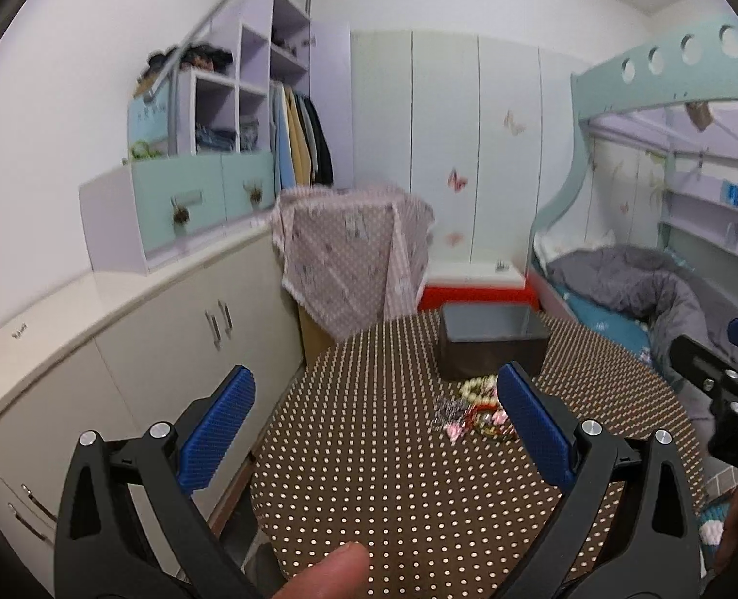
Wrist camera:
Which object lies further away from the lens, the spot at 377,84 or the spot at 486,318?
Answer:
The spot at 377,84.
Which object lies further away from the lens, the spot at 465,225 or the spot at 430,105?
Answer:
The spot at 465,225.
Which object lies further away from the lens, the spot at 531,513 or the spot at 174,191?
Answer:
The spot at 174,191.
The spot at 408,528 is how far from the camera?
Answer:
19.2 centimeters.
